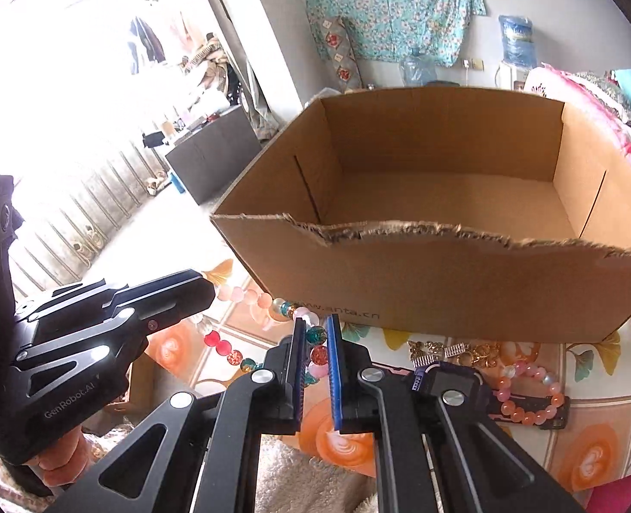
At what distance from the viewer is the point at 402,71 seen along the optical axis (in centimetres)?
149.2

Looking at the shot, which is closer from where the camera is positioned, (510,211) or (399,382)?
(399,382)

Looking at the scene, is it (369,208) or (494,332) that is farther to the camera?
(369,208)

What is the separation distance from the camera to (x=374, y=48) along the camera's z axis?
5.007ft

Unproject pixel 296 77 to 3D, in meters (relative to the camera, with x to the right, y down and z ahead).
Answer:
(-0.128, -1.247, 1.532)

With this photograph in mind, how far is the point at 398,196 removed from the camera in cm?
27.5

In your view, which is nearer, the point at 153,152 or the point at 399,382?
the point at 399,382

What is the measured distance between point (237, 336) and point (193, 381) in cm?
5.9

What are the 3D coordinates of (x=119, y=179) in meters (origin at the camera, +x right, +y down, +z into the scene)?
(-1.731, -0.687, 1.799)

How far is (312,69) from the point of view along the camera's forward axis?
1636 mm

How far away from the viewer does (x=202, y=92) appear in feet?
5.02

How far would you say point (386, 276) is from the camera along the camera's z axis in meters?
0.13

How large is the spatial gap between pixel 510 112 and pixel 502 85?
1910mm

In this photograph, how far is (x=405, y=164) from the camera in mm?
299

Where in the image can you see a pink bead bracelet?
(532, 389)

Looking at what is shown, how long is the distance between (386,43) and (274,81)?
0.91 metres

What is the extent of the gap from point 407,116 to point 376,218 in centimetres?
12.6

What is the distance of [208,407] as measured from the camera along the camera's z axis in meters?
0.07
